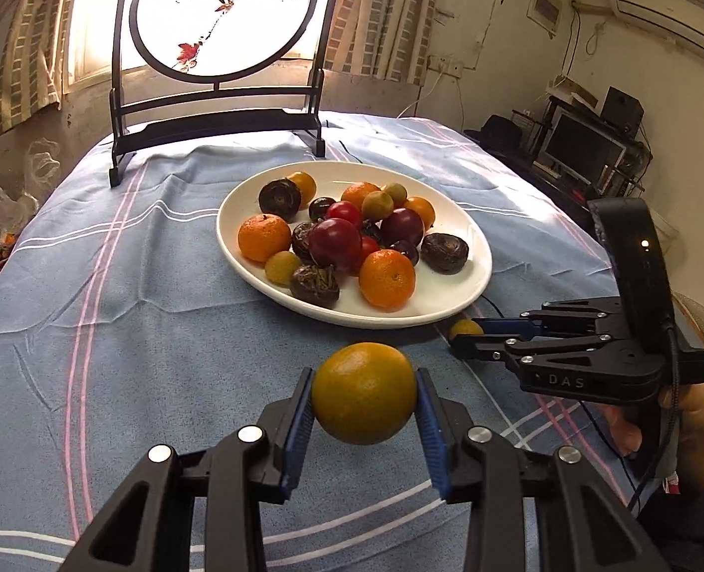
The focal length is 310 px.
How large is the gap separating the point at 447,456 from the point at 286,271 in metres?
0.179

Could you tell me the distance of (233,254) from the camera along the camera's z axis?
0.223 metres

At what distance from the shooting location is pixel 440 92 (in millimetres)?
1177

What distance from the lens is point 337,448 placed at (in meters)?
0.156

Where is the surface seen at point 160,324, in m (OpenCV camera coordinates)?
(-0.138, 0.026, 0.189)

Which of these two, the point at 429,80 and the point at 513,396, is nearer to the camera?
the point at 513,396

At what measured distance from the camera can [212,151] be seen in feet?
1.409

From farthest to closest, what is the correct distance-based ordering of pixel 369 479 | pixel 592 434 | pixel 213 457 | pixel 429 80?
pixel 429 80 → pixel 592 434 → pixel 369 479 → pixel 213 457

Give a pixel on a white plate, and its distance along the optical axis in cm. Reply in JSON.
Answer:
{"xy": [472, 292], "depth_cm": 22.6}

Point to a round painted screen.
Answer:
(234, 36)

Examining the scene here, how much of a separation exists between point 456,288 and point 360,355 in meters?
0.176

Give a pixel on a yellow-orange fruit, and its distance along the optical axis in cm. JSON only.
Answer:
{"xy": [364, 392], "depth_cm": 9.8}

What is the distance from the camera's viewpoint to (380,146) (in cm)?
55.1

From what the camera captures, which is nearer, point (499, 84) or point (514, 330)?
point (514, 330)

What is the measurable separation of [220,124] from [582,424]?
1.997 ft

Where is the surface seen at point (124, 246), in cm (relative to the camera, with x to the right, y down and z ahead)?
(-22.6, -4.2, 24.2)

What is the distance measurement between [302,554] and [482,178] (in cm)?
59.9

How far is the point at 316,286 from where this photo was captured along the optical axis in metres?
0.206

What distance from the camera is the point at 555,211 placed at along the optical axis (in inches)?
18.60

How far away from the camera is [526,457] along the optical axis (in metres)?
0.065
